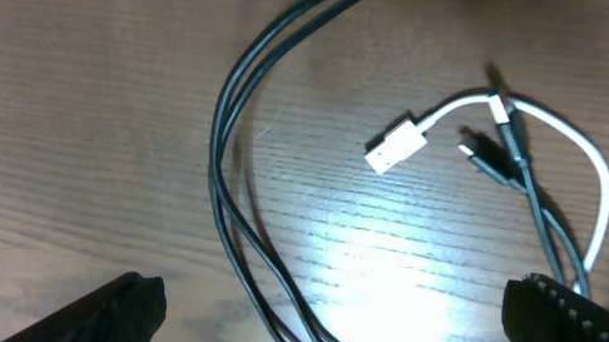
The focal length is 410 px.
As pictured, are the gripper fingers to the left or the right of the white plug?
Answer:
left
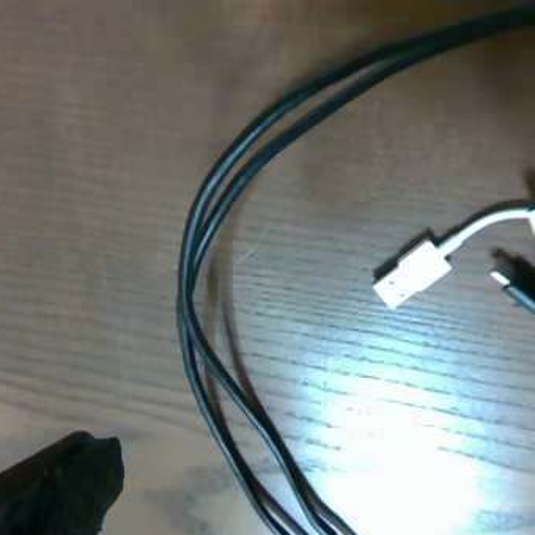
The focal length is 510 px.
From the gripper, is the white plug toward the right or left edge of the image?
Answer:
right
